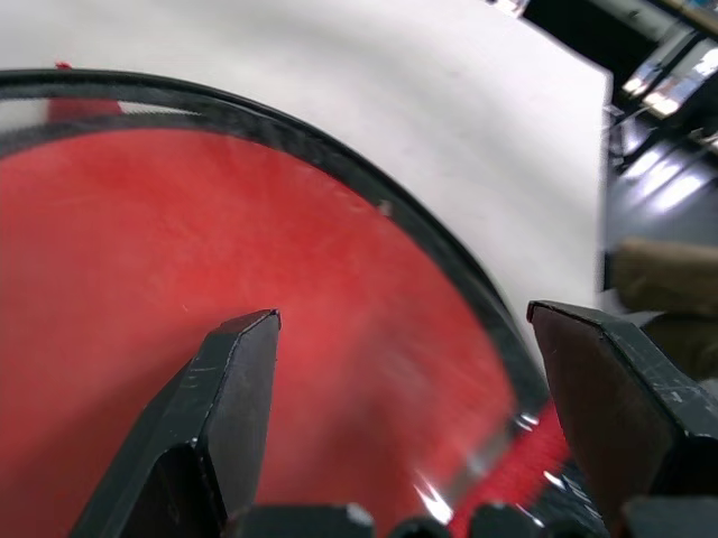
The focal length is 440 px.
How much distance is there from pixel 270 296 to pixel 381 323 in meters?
0.04

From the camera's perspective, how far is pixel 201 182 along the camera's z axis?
0.502 ft

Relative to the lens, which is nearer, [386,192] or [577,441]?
[577,441]

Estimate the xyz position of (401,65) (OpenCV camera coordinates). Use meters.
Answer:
(0.032, -0.153, 0.328)

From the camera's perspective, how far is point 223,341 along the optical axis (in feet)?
0.26

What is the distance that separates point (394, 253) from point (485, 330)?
43mm

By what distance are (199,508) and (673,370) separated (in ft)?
0.25

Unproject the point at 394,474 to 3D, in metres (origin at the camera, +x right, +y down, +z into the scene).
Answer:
(0.010, 0.055, 0.117)

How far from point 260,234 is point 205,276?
2.6 cm

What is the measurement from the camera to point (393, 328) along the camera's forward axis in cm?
15.0

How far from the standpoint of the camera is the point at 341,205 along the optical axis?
0.569 ft

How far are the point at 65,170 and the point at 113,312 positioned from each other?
5.1 centimetres

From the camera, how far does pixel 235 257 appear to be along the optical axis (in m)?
0.14

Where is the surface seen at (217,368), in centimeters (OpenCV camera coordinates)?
(-2.3, 1.6, 7.2)

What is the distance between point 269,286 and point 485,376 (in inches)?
2.92

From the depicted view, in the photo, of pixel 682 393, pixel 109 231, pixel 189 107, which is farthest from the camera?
pixel 189 107

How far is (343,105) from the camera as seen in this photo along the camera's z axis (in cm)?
26.0

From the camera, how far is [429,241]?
17.7 cm

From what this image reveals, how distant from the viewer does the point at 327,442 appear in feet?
0.38

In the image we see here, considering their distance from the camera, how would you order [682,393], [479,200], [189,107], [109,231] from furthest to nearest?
1. [479,200]
2. [189,107]
3. [109,231]
4. [682,393]

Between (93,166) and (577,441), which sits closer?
(577,441)

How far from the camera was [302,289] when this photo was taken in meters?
0.14

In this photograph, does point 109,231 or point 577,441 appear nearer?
point 577,441
